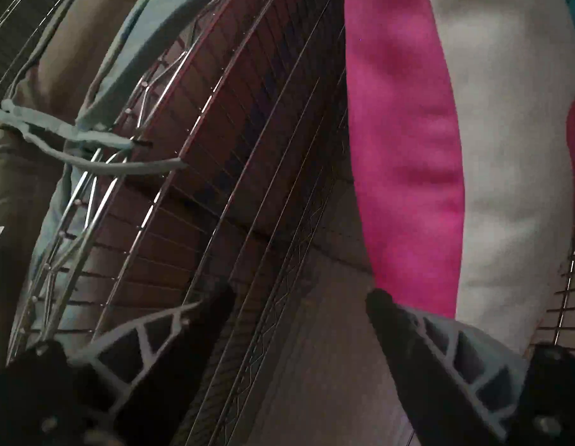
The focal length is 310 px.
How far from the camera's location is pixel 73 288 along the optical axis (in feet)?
0.517

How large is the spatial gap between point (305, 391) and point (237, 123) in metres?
0.607

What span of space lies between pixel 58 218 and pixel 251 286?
0.899 feet

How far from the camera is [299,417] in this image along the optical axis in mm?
656

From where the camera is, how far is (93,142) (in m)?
0.166

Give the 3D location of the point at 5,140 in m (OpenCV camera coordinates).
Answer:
(-0.262, -0.076, 0.248)

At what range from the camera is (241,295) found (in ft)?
1.399

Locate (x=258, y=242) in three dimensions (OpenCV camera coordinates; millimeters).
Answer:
(-39, 26, 429)

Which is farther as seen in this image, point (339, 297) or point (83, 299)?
point (339, 297)

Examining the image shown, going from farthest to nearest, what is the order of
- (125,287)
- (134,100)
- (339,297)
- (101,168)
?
(339,297) > (125,287) > (134,100) > (101,168)

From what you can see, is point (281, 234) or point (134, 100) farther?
point (281, 234)

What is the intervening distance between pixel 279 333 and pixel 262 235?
30.2cm

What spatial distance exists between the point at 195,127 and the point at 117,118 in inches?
2.53

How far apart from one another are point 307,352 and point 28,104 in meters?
0.651

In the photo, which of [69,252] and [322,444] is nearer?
[69,252]

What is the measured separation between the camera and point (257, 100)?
0.302 m

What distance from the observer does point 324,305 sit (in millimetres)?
691

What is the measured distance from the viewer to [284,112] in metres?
0.367

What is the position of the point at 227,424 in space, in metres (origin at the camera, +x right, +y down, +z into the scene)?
(-0.109, 0.361, 0.527)

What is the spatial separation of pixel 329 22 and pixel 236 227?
0.984 feet

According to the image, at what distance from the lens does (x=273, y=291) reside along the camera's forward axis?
53.7 cm

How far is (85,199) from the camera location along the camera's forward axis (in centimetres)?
17.4

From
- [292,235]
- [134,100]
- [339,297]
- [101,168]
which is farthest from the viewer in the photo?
[339,297]
